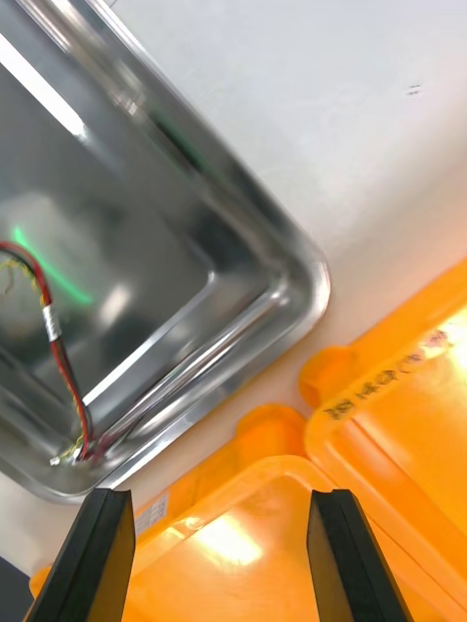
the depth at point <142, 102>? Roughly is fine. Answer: Around 8 inches.
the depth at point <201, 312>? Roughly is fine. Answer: Around 10 inches.
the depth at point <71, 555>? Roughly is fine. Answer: Around 3 inches.
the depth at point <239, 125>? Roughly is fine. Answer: Around 9 inches.
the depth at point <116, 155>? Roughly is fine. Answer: Around 9 inches.
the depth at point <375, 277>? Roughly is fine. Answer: Around 10 inches.
